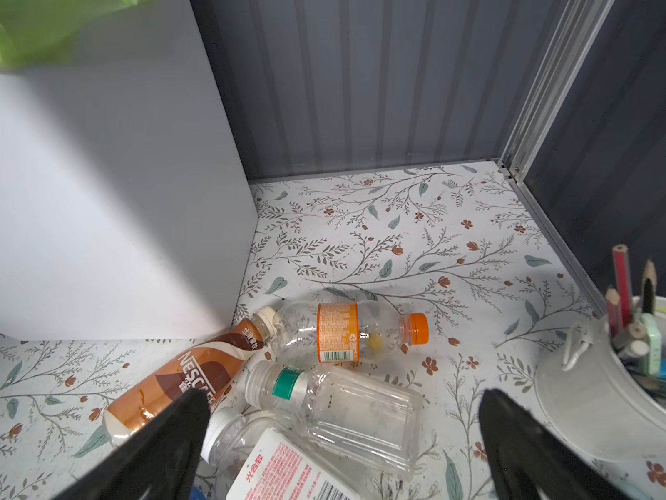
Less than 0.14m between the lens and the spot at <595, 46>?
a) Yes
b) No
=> b
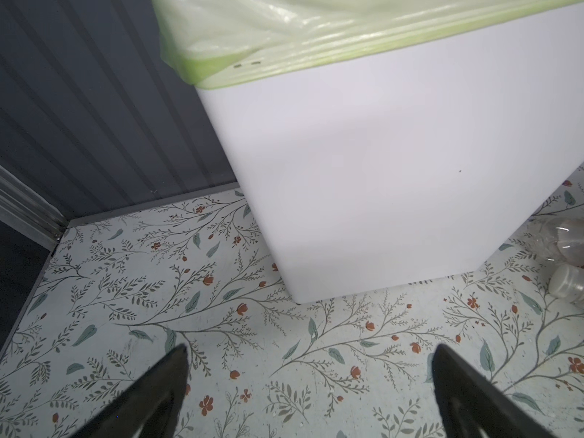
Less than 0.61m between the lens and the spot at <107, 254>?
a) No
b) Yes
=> b
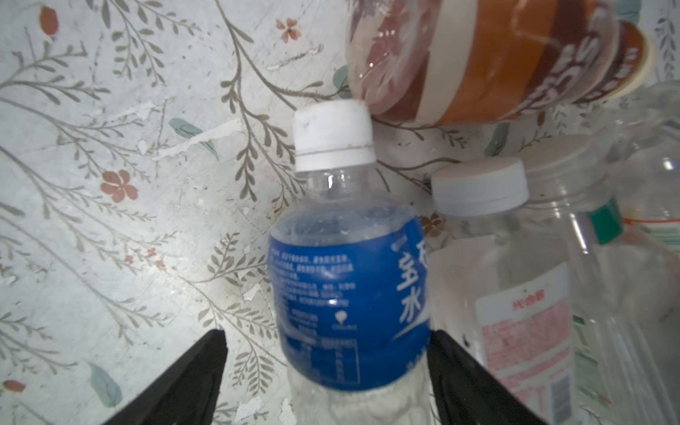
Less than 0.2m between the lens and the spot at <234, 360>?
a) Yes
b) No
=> a
